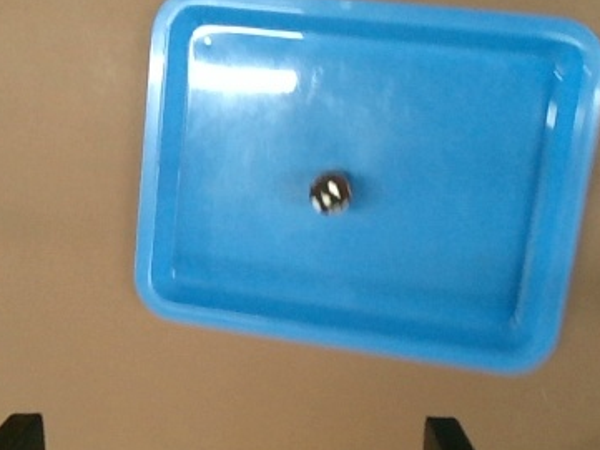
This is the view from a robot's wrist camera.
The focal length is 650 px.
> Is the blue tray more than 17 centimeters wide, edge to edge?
Yes
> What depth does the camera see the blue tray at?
Around 49.8 centimeters
